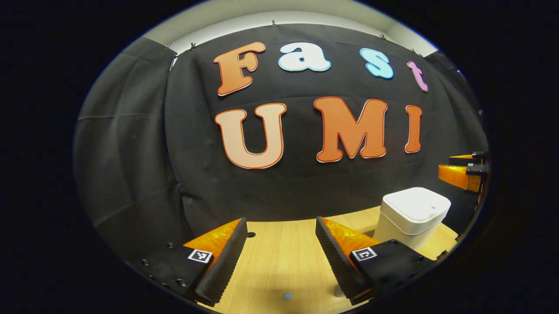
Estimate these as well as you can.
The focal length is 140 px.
<question>Is the bench at (284, 244) farther from the camera than point (229, 95), or is it the other way around?</question>
<answer>point (229, 95)</answer>
<question>What is the direct line distance between point (350, 214) and the bench at (284, 244) (cm)? Roughly is fine. Number only.</question>
<answer>39</answer>
<question>closer to camera: point (327, 247) or point (339, 256)?</question>
<answer>point (339, 256)</answer>
<question>What is the distance between the camera and point (350, 214) (cm)? Roughly is fine. Number only.</question>
<answer>62</answer>
<question>please estimate depth for point (192, 113)
Use cm. Roughly is fine. Number only.</question>
<answer>56</answer>
